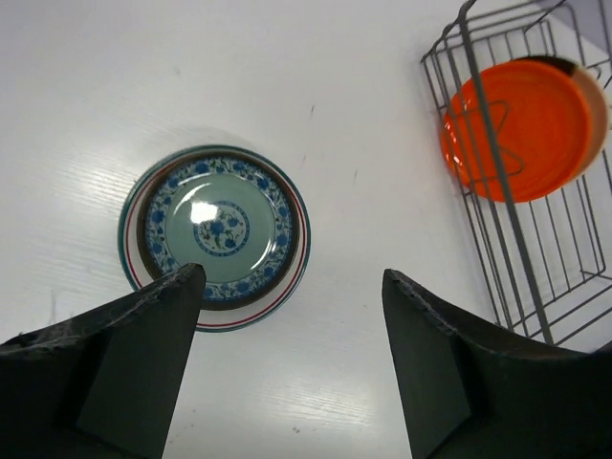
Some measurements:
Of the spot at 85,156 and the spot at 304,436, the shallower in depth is the spot at 85,156.
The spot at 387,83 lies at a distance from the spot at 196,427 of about 0.434 m.
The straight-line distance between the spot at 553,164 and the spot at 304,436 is 0.398 m.
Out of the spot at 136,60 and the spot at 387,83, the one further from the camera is the spot at 387,83.
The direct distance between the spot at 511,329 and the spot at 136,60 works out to 0.557 m.
